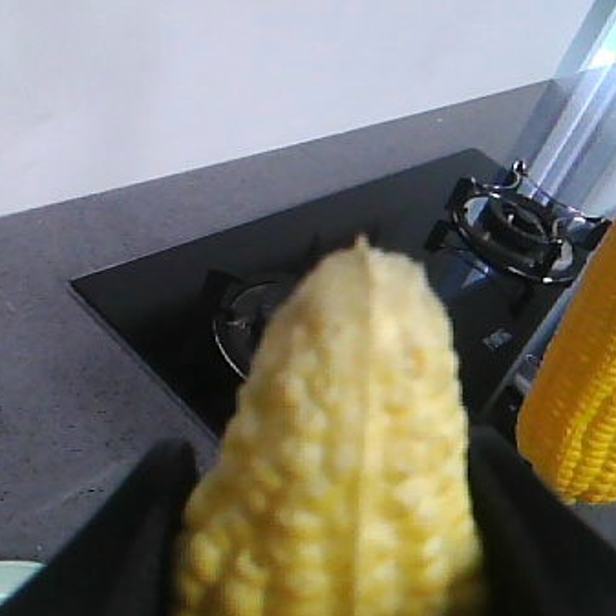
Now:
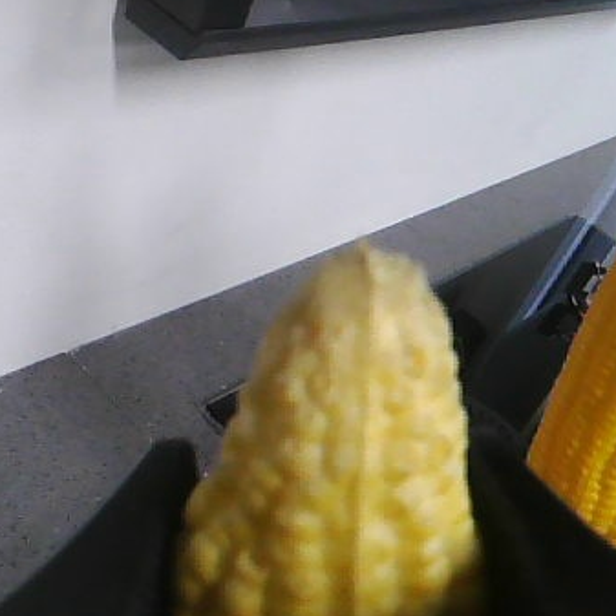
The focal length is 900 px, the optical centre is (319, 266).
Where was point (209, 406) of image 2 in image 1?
[73, 282]
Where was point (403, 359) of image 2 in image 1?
moved
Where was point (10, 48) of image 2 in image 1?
out of view
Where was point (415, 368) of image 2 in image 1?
moved
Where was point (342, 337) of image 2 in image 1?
moved
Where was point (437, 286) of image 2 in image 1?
[321, 198]
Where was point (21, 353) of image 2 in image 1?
out of view
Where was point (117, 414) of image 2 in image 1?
out of view
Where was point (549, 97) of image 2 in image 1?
[444, 32]
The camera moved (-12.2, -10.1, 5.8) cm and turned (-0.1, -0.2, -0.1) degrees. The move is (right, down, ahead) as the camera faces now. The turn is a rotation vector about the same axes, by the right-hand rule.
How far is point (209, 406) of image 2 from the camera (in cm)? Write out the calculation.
In image 1: (73, 282)
Lens distortion: small
Corrected for the turn = (73, 282) rotated by (0.1, 0.2, 0.1) degrees = (76, 280)
Disparity in x = 76 − 209 = -133 px
Pixels from centre = 76 − 319 = -243 px
Depth = (focal length × move right − pixels from centre × move ahead) / disparity = (900 × (-12.2) − (-243) × 5.8) / (-133) = (-10980 − (-1409.4)) / (-133) = -9570.6 / (-133) = 72.0 cm
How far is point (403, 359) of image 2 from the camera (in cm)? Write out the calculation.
In image 1: it moved, so can't triangulate
Depth by eye ≈ 9.8 cm
